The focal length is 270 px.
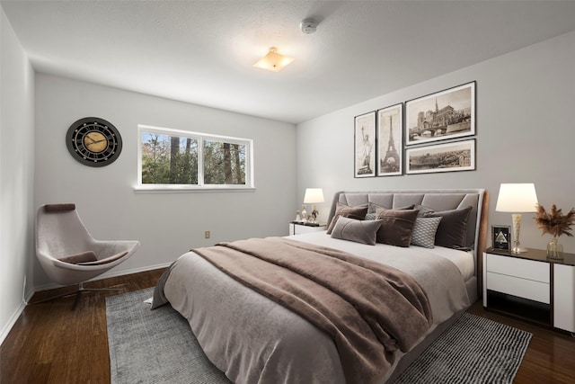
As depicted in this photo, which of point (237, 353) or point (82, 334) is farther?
point (82, 334)

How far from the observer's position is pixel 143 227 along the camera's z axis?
3.82 meters

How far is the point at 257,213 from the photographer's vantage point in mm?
4980

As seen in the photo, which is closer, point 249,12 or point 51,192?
point 249,12

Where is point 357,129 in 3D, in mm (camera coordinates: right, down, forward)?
(1087, -982, 4258)

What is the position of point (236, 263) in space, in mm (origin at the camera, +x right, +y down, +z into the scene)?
(-390, 553, 2098)

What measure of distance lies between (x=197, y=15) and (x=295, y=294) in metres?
2.19

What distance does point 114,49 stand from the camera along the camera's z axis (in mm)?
2623

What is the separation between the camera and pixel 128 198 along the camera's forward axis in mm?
3717

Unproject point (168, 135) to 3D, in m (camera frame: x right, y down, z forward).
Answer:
(-1.83, -0.87, 4.20)

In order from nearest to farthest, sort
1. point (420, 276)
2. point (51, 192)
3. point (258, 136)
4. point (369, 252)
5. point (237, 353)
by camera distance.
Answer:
point (237, 353)
point (420, 276)
point (369, 252)
point (51, 192)
point (258, 136)

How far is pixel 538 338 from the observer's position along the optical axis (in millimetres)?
2045

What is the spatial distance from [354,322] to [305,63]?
2.56 meters

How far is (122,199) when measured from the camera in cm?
368

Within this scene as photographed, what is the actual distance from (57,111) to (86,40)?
128cm

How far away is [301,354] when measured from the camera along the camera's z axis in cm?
119

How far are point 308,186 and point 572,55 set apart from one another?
3.67 m

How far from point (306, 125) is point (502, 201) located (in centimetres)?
351

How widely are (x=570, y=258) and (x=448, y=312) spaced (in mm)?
1145

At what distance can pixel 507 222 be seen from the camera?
279cm

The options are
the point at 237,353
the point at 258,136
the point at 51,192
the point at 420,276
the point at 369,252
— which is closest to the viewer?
the point at 237,353

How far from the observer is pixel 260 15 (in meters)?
2.15

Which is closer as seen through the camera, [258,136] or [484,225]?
[484,225]
